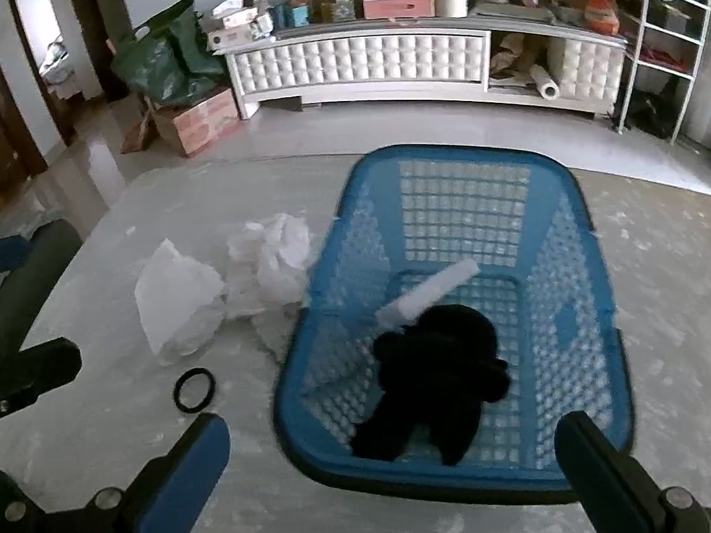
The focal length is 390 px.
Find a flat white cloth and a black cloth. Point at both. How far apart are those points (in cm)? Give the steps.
Flat white cloth: pixel (178, 302), depth ~ 34.2 cm
Black cloth: pixel (436, 378), depth ~ 22.5 cm
Difference in the image plane ~ 24.1 cm
Depth difference = 34.2 - 22.5 = 11.7 cm
Distance = sqrt(difference in the image plane**2 + depth difference**2) = sqrt(24.1**2 + 11.7**2) = 26.8 cm
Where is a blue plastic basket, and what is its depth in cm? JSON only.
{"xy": [607, 315], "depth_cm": 18.9}
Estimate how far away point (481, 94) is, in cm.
136.7
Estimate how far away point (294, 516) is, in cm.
25.0
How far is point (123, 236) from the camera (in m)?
0.472
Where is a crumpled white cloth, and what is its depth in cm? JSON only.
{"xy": [270, 264], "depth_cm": 36.7}
